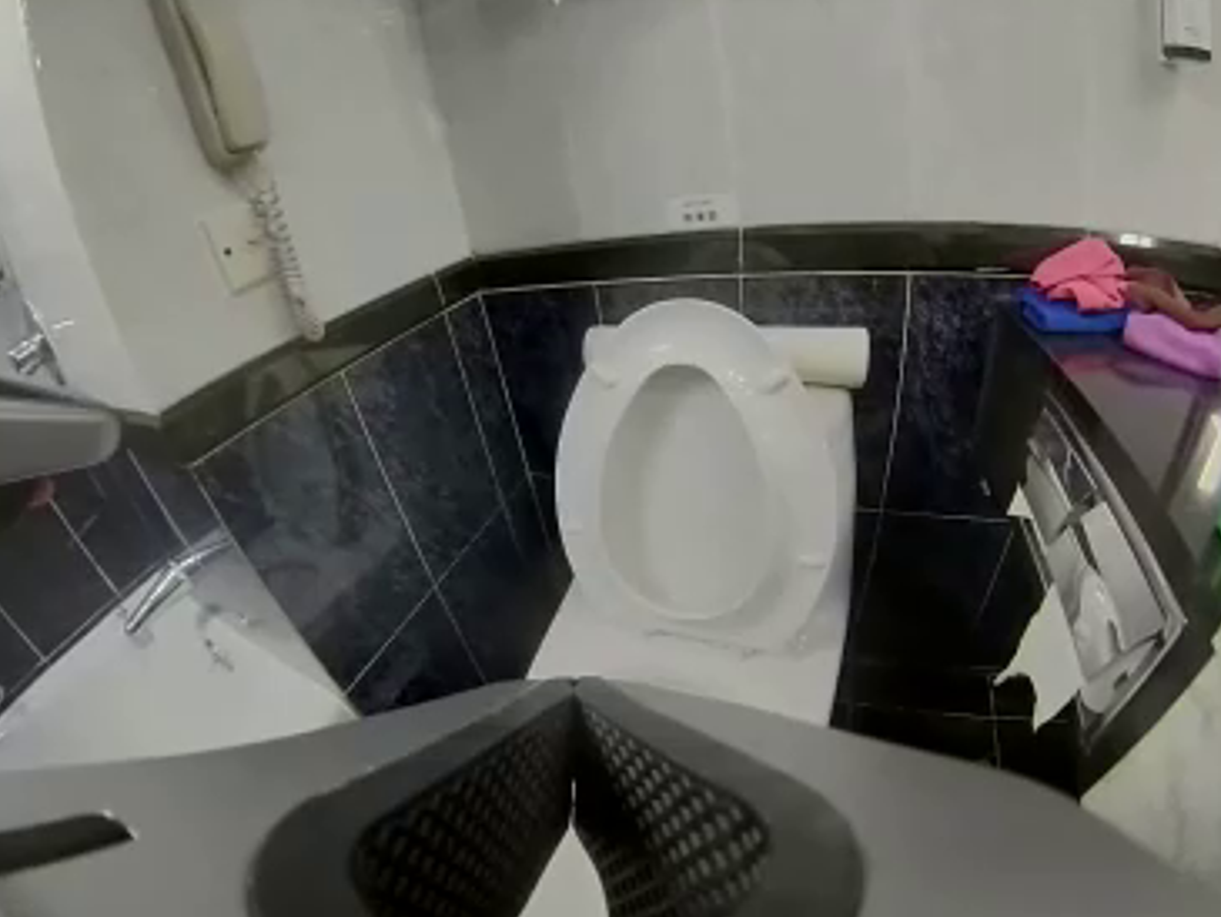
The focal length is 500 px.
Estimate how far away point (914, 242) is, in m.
0.556
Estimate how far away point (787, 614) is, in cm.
56.9
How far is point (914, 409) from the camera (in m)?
0.663
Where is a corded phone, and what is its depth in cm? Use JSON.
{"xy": [192, 11], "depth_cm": 33.9}
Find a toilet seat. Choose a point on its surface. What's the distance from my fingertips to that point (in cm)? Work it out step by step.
Where the fingertips would meet: pixel (541, 650), depth ≈ 10.7 cm
Toilet seat: pixel (697, 500), depth ≈ 62.0 cm
Ahead = object depth − fingertip depth = 62.0 − 10.7 = 51.3 cm
Right of the fingertips ≈ 16.5 cm
Down from the fingertips ≈ 5.6 cm
Distance = √(ahead² + right² + down²) = √(51.3² + 16.5² + 5.6²) = 54.2 cm
